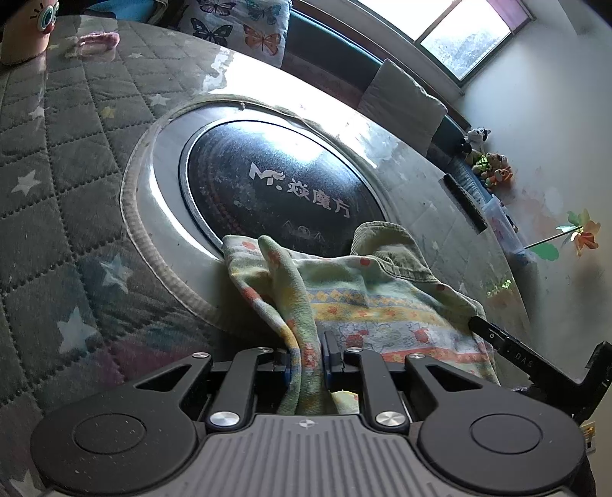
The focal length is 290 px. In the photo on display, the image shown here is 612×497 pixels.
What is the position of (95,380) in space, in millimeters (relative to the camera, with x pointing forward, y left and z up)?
(102, 105, -55)

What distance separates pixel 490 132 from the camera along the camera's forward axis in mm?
1831

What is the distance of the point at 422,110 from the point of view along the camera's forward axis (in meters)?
1.588

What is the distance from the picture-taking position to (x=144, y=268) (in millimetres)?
146

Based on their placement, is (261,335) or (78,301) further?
(261,335)

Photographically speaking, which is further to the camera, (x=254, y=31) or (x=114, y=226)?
(x=254, y=31)

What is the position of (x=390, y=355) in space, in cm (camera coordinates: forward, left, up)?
(18.6, -5.7, -6.1)

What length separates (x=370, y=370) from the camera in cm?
8.8

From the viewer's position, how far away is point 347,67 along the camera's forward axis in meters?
1.459

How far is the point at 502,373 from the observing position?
317 millimetres

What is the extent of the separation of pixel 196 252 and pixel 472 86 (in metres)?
3.135

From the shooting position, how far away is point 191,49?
1.074 ft

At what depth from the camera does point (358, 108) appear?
1590 millimetres

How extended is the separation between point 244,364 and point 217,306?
0.259 ft

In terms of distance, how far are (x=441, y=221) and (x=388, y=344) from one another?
33.0 centimetres

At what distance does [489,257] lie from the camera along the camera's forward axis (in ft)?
1.722

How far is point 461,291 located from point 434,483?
366 millimetres

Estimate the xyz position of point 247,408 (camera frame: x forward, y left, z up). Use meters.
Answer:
(0.065, 0.016, -0.036)

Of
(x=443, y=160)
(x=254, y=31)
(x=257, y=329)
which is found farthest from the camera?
(x=443, y=160)

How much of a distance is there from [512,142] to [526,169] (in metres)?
0.301

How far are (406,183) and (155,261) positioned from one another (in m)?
0.405

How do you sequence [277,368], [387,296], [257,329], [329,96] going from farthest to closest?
[329,96] > [387,296] > [257,329] > [277,368]

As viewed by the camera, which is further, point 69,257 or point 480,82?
point 480,82
